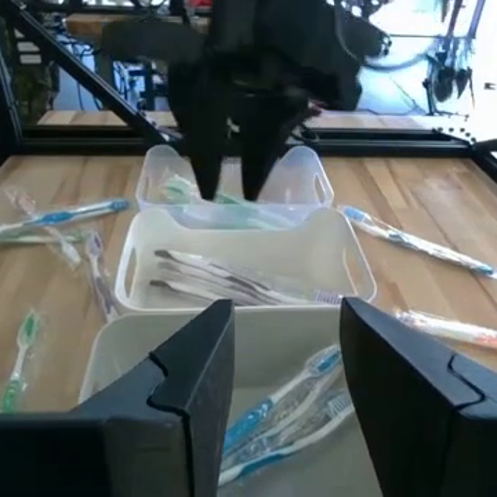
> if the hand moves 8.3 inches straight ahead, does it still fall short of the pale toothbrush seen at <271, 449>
No.
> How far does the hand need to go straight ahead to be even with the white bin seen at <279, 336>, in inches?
About 7.2 inches.
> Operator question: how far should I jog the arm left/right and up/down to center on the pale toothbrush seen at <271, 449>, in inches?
0.0 inches to the left; 6.6 inches down.
